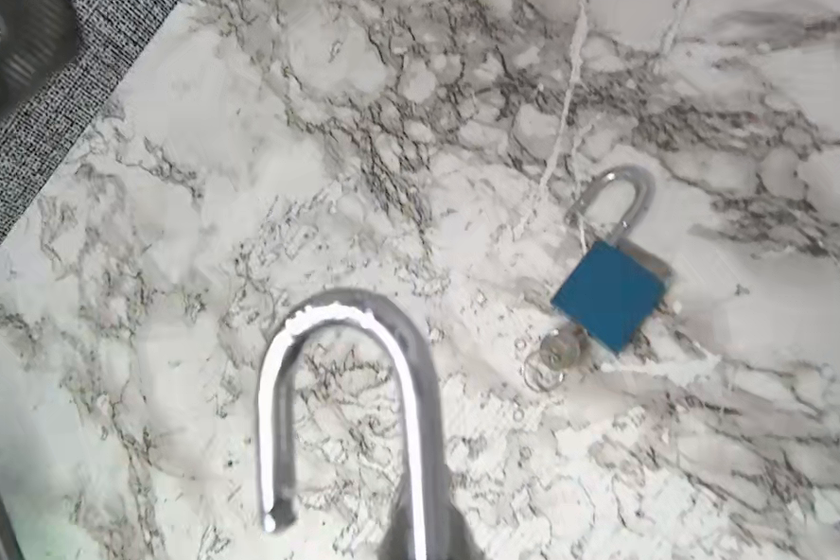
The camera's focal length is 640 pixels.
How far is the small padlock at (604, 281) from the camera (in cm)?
27.2
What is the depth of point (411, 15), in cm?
41.1
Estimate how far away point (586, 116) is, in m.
0.325
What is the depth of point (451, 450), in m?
0.293
